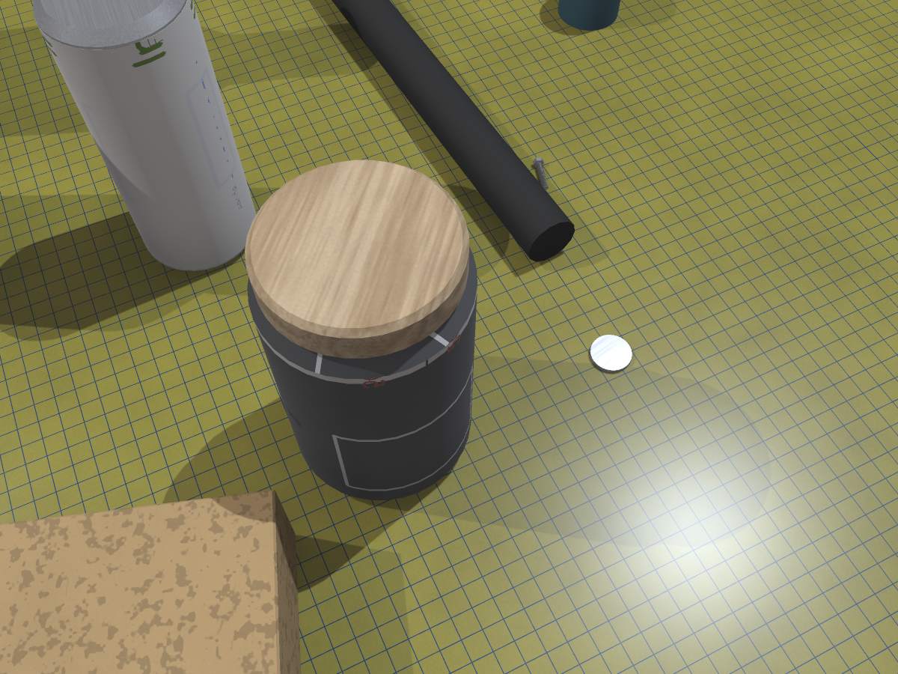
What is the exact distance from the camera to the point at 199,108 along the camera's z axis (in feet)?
1.069

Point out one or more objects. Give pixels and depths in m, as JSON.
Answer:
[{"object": "coin", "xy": [611, 353], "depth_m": 0.372}, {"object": "jar", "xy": [367, 323], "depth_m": 0.236}]

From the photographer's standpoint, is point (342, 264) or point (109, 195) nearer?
point (342, 264)

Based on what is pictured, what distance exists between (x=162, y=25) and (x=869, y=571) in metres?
0.323

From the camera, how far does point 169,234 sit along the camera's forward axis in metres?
0.370

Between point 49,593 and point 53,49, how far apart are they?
7.15 inches

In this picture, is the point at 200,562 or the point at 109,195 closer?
the point at 200,562

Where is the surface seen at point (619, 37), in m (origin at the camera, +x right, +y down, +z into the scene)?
(0.096, -0.168, 0.482)

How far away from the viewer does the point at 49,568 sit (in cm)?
27.7

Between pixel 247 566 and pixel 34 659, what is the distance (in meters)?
0.068

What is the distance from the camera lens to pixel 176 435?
1.160 feet

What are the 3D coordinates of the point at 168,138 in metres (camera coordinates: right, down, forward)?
(-0.106, -0.075, 0.325)

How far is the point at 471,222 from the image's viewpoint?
412mm

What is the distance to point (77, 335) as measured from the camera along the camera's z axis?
379 millimetres

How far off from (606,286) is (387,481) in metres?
0.144

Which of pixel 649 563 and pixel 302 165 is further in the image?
pixel 302 165

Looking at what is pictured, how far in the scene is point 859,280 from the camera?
0.394 m

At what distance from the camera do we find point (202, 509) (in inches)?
11.32
